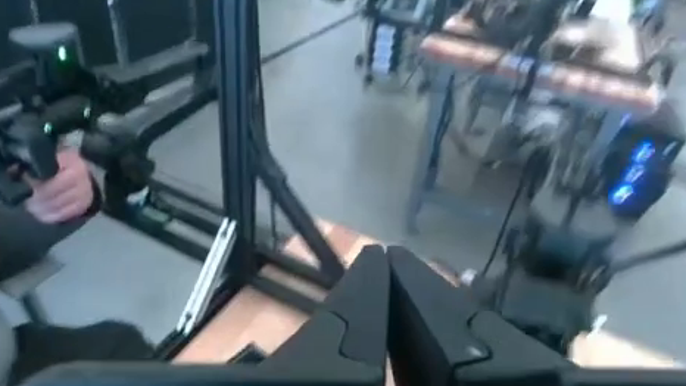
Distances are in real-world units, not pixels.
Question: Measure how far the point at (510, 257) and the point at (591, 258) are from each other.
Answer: 0.07 metres

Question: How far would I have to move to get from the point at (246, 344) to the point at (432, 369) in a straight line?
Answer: 0.57 metres

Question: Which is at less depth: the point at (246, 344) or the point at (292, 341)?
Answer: the point at (292, 341)

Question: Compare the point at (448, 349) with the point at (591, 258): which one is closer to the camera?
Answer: the point at (448, 349)

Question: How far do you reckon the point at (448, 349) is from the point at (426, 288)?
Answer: 0.02 metres

